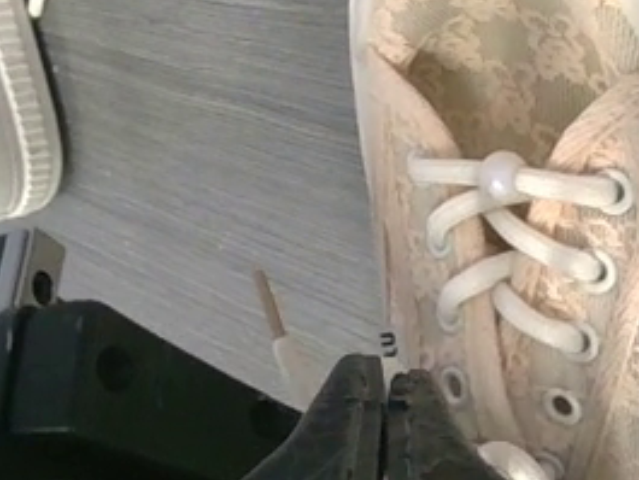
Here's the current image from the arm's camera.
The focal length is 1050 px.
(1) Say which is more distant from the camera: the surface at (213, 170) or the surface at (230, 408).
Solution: the surface at (213, 170)
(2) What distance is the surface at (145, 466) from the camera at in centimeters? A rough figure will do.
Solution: 17 cm
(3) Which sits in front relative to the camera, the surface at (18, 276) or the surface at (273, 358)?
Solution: the surface at (18, 276)
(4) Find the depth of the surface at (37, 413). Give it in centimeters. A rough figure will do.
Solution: 16 cm
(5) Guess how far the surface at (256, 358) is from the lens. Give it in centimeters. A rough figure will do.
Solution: 39 cm
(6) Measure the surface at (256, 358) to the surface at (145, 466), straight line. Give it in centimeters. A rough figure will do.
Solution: 23 cm
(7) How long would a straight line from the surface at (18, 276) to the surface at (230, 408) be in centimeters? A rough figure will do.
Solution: 4 cm
